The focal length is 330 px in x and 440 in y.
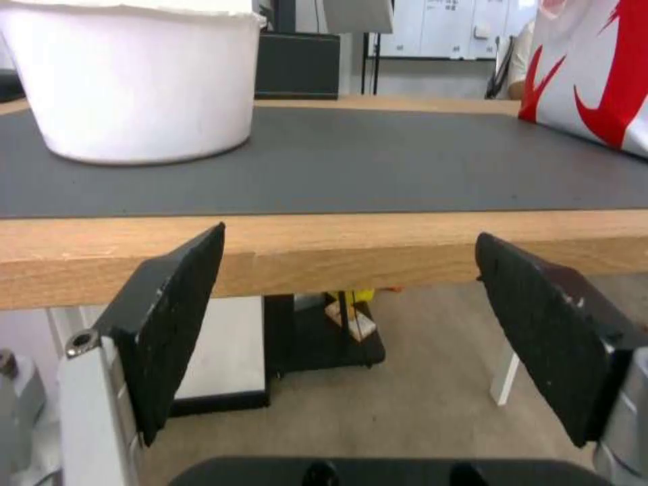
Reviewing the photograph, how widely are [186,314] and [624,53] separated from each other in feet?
1.717

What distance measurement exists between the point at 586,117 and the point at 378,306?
1.148m

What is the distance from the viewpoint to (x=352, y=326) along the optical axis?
1.327 metres

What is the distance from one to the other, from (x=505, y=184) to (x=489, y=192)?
0.098 ft

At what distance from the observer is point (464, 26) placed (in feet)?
9.087

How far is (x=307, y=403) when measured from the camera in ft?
3.620

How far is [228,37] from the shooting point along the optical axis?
0.281m

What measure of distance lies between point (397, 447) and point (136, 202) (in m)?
0.989

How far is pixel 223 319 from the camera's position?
100.4 centimetres

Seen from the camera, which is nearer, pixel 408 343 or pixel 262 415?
pixel 262 415

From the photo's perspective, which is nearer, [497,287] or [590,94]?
[497,287]

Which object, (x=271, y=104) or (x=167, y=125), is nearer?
(x=167, y=125)

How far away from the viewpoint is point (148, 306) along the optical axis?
84 millimetres

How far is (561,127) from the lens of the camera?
495mm

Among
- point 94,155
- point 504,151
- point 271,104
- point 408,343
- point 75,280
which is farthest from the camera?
point 408,343

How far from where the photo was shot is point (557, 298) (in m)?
0.088

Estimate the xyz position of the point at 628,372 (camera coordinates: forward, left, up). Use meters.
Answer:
(0.074, -0.070, -0.023)

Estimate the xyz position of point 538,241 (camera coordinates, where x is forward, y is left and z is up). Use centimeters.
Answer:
(21.7, -14.5, 0.0)

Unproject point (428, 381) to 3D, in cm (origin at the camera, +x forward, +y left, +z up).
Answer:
(120.5, -39.8, -38.6)

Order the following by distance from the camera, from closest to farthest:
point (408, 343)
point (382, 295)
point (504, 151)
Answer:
point (504, 151) < point (408, 343) < point (382, 295)

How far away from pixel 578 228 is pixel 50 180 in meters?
0.397

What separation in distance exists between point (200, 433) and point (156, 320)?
1.067m

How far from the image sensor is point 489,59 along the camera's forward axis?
2886 mm
